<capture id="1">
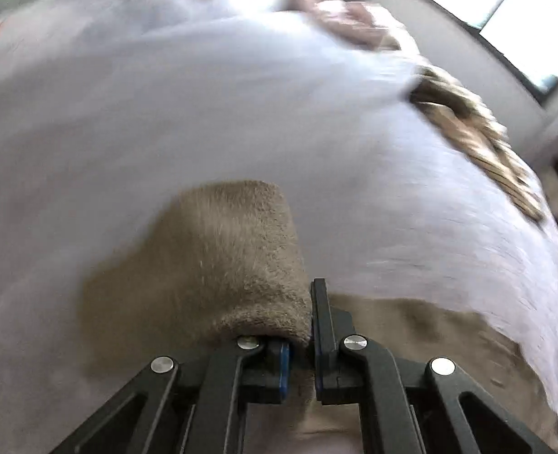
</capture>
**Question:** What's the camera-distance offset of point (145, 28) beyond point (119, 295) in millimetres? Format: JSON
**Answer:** {"estimate_mm": 225}

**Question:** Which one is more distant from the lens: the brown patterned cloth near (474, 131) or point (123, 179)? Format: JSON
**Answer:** {"estimate": "brown patterned cloth near (474, 131)"}

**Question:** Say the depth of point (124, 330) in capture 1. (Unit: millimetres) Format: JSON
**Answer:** {"estimate_mm": 178}

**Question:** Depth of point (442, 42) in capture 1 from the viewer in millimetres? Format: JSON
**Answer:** {"estimate_mm": 1247}

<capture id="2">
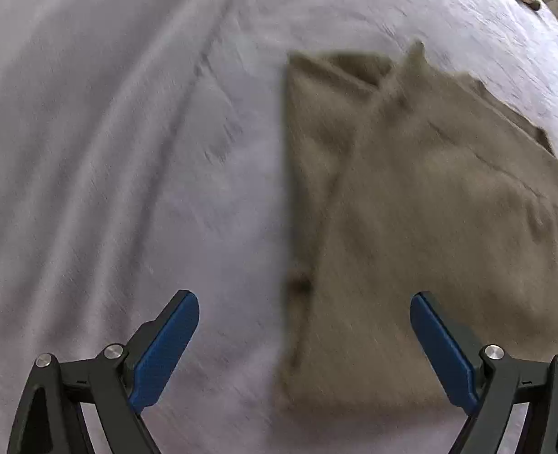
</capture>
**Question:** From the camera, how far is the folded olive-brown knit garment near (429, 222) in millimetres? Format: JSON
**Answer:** {"estimate_mm": 178}

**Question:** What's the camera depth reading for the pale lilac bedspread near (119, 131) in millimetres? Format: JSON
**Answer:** {"estimate_mm": 151}

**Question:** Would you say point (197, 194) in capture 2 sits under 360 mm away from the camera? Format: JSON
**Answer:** {"estimate": true}

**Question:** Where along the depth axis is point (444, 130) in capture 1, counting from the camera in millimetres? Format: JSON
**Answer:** {"estimate_mm": 688}

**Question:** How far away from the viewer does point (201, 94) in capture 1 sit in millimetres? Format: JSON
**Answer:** {"estimate_mm": 348}

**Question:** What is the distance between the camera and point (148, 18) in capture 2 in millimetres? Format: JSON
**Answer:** {"estimate_mm": 159}

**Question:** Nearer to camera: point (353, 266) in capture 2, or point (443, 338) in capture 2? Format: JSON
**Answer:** {"estimate": "point (443, 338) in capture 2"}

